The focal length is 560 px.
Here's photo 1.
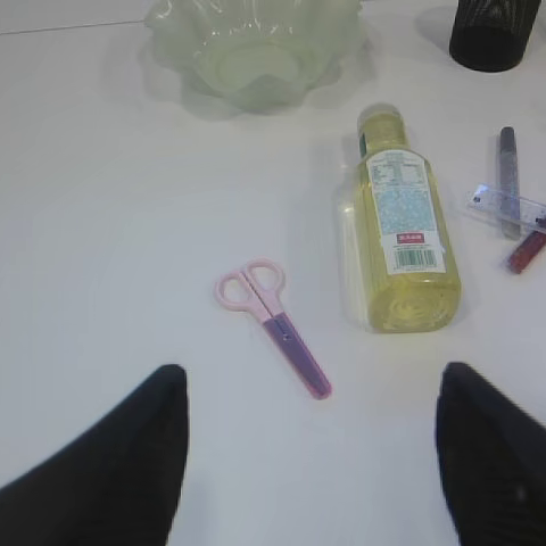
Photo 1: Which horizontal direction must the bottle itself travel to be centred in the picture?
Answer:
left
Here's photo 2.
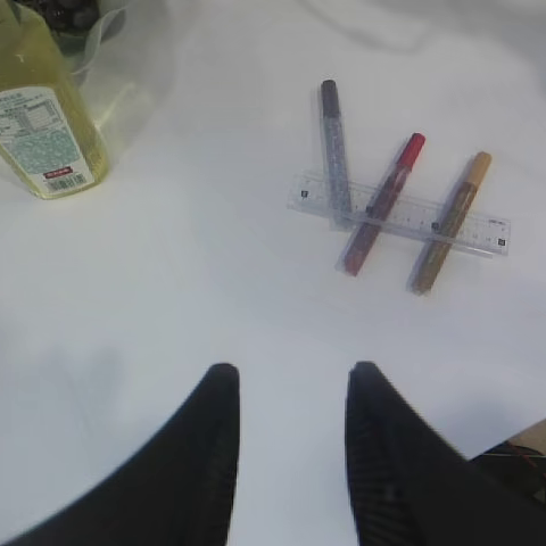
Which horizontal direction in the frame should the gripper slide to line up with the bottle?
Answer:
left
